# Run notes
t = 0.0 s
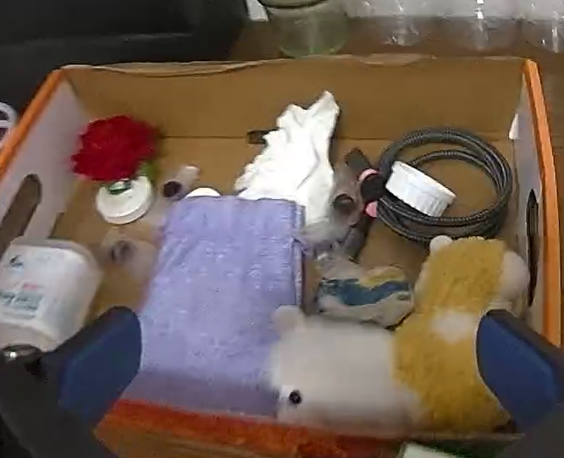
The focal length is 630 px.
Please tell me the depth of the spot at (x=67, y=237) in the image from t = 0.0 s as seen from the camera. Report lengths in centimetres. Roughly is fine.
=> 41 centimetres
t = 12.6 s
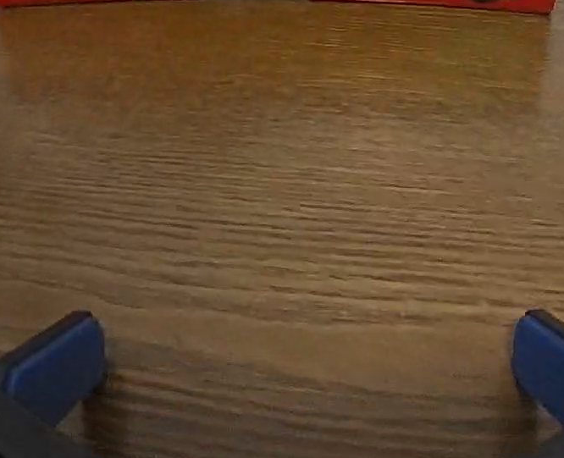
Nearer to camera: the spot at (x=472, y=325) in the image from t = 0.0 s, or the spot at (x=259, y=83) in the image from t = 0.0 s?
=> the spot at (x=472, y=325) in the image from t = 0.0 s
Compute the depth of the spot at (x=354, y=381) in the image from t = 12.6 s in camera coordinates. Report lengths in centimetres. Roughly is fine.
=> 15 centimetres
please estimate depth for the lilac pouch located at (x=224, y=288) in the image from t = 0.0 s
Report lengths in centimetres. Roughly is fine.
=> 35 centimetres
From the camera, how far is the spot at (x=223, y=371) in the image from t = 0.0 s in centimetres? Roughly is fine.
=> 32 centimetres
